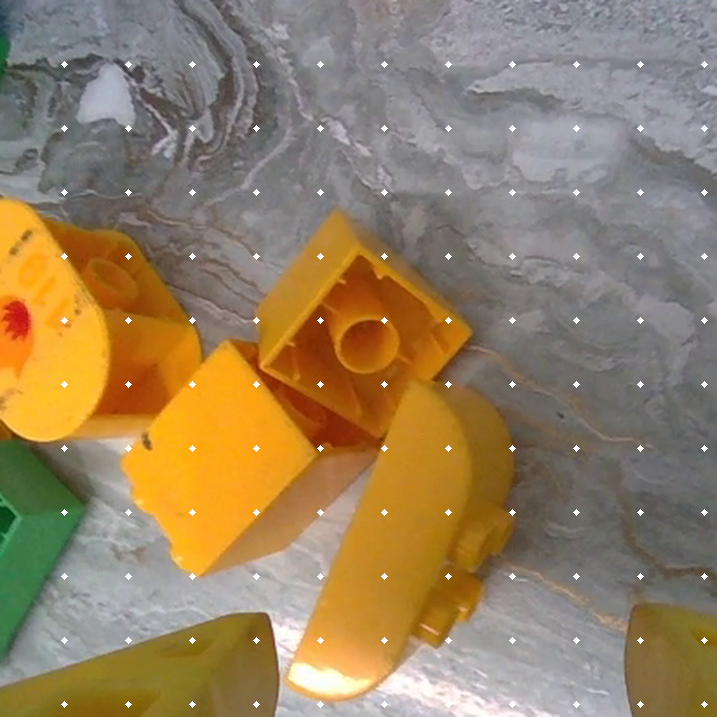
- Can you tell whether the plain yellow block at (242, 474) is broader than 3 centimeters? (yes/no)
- yes
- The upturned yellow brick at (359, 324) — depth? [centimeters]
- approx. 14.3 centimeters
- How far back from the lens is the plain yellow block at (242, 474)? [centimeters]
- approx. 13.4 centimeters
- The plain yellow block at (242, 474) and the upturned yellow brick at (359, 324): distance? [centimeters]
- approx. 3.8 centimeters
